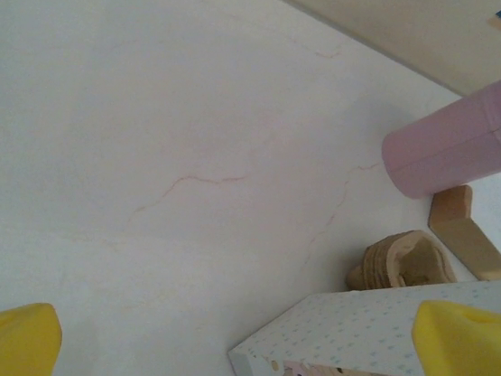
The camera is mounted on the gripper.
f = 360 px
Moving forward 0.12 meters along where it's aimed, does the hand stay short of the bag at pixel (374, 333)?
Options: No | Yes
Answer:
No
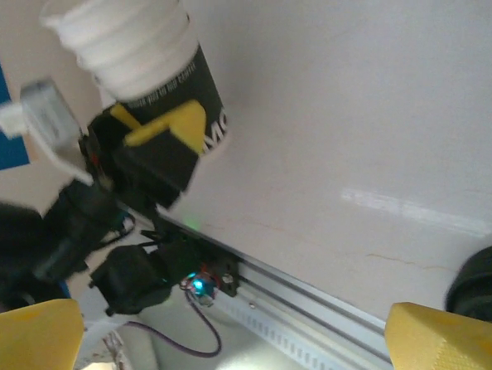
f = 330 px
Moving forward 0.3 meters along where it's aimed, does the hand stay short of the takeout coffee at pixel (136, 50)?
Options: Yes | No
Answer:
No
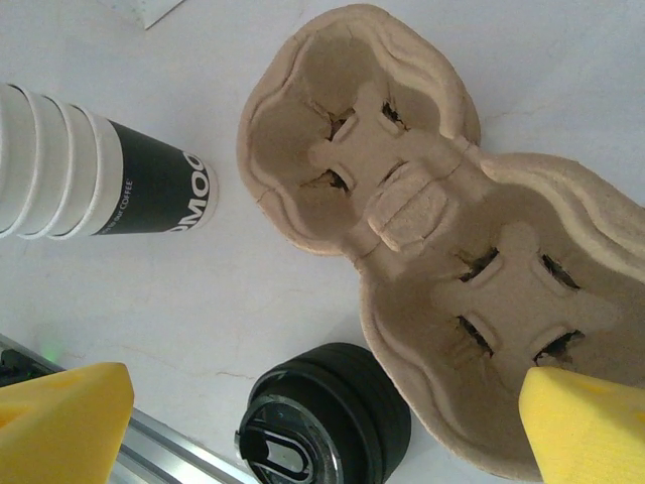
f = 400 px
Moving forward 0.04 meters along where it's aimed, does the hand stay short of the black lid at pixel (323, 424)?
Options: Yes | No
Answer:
Yes
